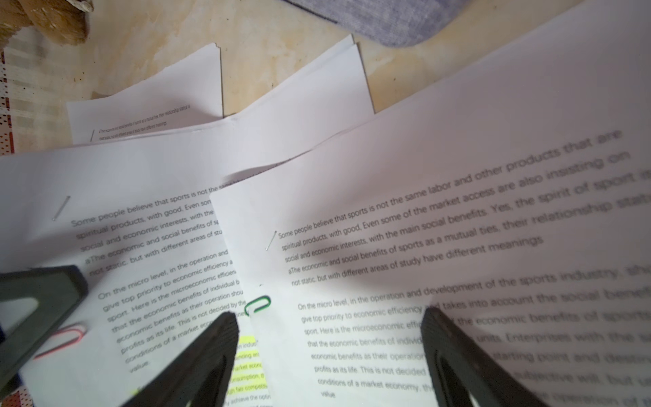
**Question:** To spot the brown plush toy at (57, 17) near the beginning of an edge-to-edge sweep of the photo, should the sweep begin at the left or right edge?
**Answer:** Left.

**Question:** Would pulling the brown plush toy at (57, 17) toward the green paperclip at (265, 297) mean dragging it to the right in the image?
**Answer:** Yes.

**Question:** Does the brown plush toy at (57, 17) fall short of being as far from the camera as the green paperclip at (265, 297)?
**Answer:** No.

